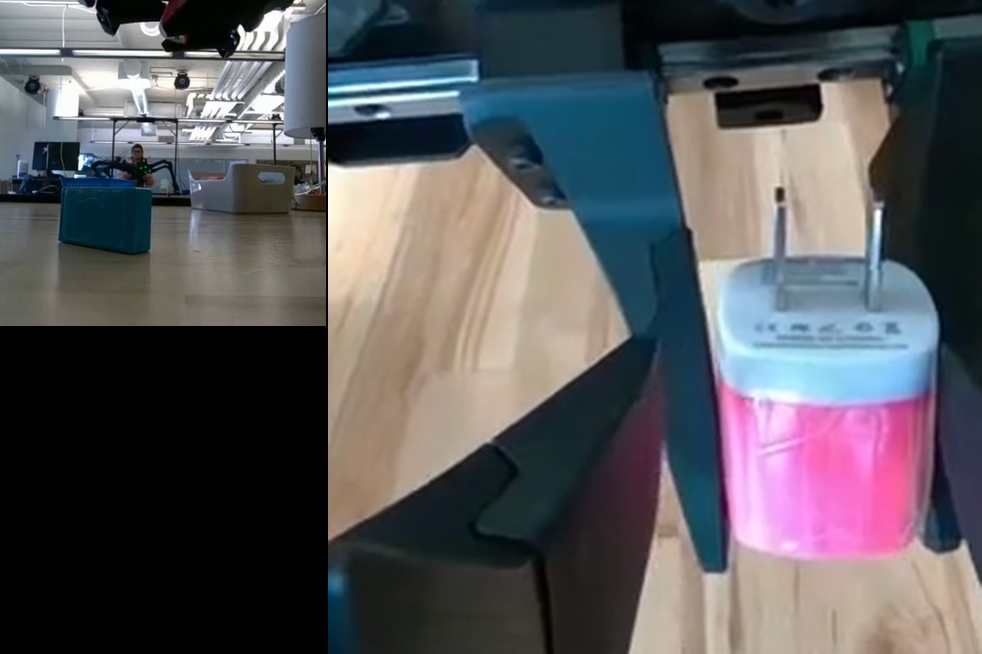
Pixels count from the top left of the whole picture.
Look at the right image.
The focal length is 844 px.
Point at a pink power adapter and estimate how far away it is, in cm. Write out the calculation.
Pixel: (825, 432)
Opposite edges: (817, 559), (831, 256)
Size in pixels = √((831 - 817)² + (559 - 256)²) = 303 px
Physical size ≈ 4.2 cm
Depth = focal length × physical size / size in pixels = 844 × 4.2 / 303 = 11.7 cm
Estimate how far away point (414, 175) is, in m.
0.49
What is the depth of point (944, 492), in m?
0.12
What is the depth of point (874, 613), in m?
0.30
